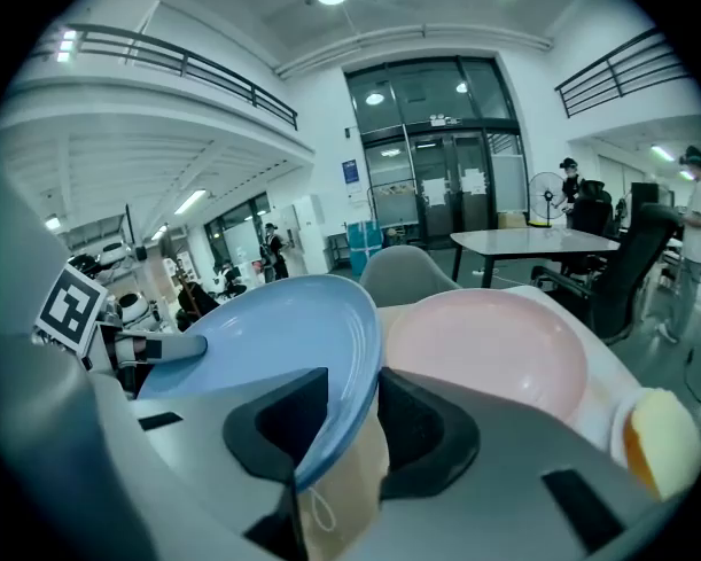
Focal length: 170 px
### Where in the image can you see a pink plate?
(490, 357)

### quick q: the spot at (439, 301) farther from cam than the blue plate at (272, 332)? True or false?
True.

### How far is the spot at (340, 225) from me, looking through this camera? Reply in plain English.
The spot at (340, 225) is at a depth of 3.5 m.

